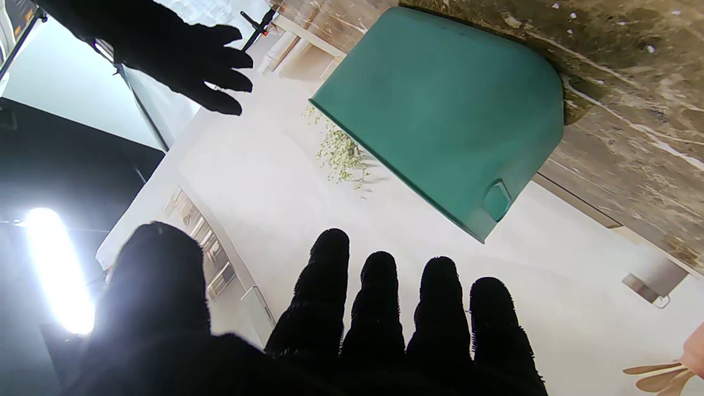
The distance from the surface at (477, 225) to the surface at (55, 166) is 355.5 cm.
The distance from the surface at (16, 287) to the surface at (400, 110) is 306.0 cm.
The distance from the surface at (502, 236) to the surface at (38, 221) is 291.2 cm.
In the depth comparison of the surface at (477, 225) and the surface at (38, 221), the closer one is the surface at (477, 225).
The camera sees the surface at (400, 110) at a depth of 26.5 cm.
